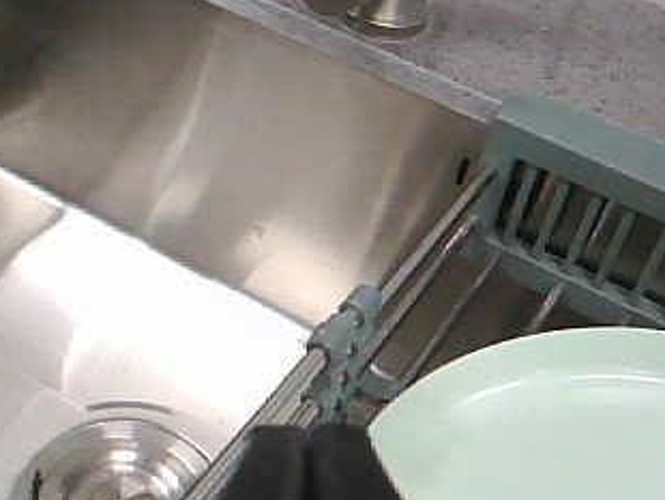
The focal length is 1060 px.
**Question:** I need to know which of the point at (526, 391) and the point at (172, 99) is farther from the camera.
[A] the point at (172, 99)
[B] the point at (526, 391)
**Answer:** A

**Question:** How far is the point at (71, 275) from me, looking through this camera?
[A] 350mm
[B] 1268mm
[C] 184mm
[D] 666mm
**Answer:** D

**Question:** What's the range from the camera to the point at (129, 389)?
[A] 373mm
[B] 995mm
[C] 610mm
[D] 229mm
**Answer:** C

